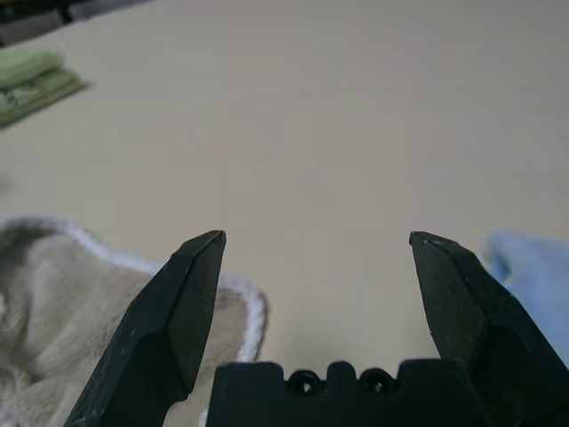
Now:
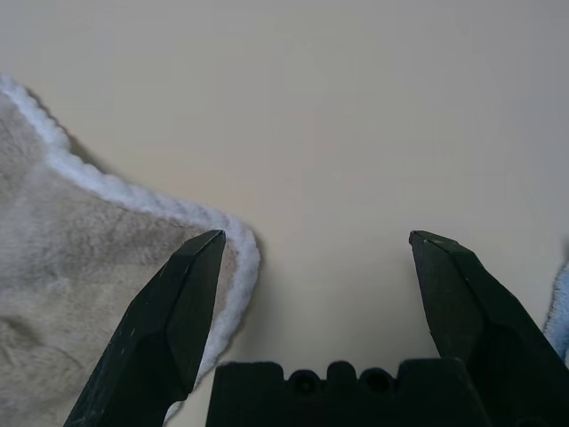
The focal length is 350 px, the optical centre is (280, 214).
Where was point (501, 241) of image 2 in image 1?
hidden
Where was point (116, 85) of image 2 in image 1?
[143, 215]
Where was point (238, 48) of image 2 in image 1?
[222, 176]
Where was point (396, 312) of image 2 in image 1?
[369, 322]
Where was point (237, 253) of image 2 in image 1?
[246, 302]
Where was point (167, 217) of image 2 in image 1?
hidden
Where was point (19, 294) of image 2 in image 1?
[94, 358]
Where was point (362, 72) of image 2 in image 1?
[310, 174]
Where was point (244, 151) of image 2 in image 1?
[238, 239]
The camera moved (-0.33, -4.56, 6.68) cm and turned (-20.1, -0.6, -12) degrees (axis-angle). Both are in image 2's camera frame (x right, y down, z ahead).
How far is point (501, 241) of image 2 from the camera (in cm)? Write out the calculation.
Match in image 1: hidden, so can't triangulate
Depth by eye ≈ 17.8 cm
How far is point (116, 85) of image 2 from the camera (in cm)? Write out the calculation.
Match in image 1: (143, 215)
Lens distortion: small
Corrected for the turn = (143, 215) rotated by (20.1, 0.6, 12) degrees = (153, 57)
Parallax in x = 153 - 116 = 37 px
Pixels from centre = 153 - 280 = -127 px
Depth = (focal length × move right - pixels from centre × move ahead) / parallax = (350 × (-0.33) - (-127) × 6.68) / 37 = (-115.5 - (-848.36)) / 37 = 732.86 / 37 = 19.8 cm
